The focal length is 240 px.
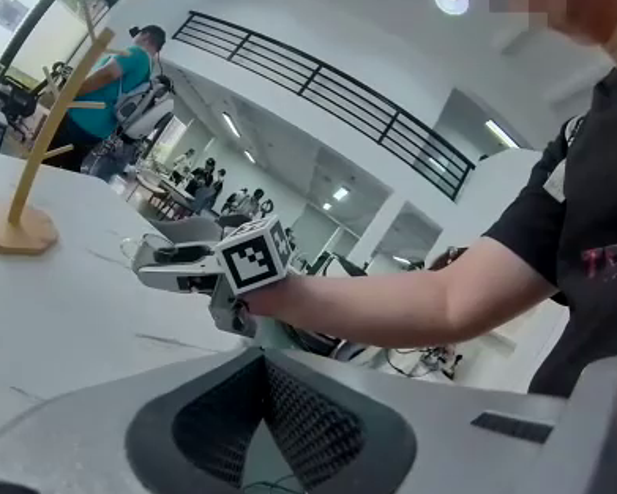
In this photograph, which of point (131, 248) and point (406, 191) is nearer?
point (131, 248)

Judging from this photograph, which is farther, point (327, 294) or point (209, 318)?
point (209, 318)

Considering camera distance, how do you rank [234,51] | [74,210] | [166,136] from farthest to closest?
[166,136] > [234,51] > [74,210]

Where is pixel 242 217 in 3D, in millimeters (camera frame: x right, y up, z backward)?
(-769, 351, -2692)

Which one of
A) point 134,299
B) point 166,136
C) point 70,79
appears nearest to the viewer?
point 70,79

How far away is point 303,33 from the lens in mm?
3357

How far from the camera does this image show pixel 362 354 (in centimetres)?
172.9

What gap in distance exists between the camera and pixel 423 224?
393.2 centimetres

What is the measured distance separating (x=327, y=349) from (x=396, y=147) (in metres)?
3.191

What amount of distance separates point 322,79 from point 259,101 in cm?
113.6

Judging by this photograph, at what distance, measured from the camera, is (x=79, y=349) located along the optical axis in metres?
0.183

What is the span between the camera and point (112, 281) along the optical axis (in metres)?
0.318

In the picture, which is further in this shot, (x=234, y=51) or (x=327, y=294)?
(x=234, y=51)

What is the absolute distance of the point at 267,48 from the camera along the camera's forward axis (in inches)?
133.97

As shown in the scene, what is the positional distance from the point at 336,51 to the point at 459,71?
224.9 centimetres

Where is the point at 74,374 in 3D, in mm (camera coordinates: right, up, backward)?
(-229, -138, -157)

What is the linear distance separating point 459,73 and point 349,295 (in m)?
5.189

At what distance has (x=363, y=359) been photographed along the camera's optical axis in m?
1.697

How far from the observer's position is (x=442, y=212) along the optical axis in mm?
3711

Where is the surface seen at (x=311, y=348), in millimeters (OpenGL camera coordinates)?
(57, -1112, -2556)

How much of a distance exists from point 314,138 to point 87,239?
3710 mm

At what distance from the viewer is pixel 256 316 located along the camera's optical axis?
0.347 m

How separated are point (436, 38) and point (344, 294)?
532.1cm
